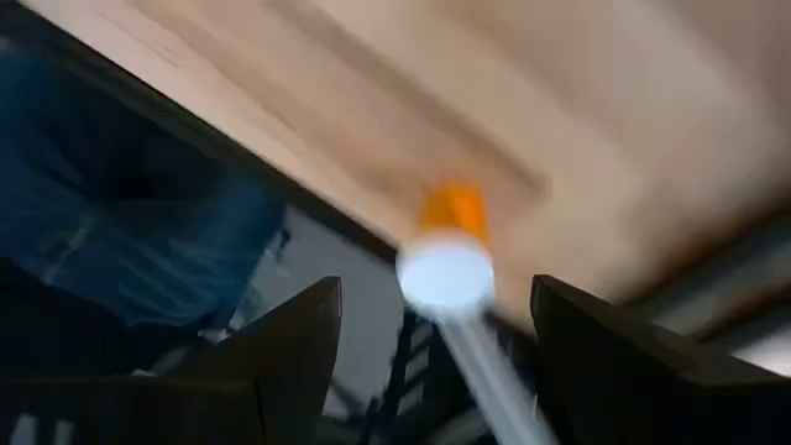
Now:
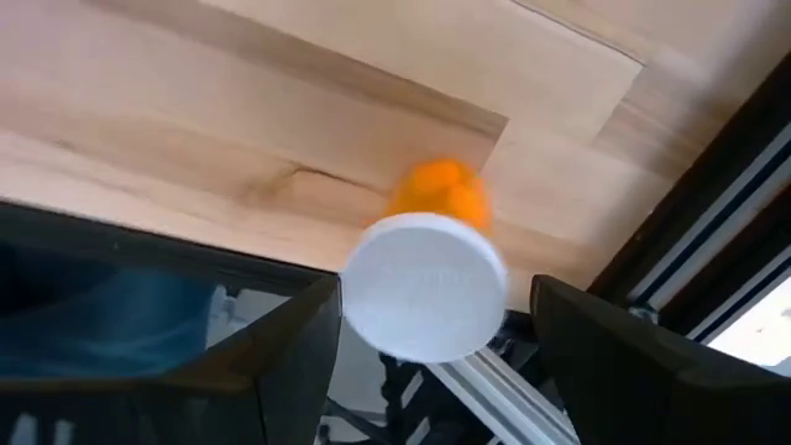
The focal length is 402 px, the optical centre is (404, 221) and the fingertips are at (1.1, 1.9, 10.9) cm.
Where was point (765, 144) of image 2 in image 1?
[734, 267]
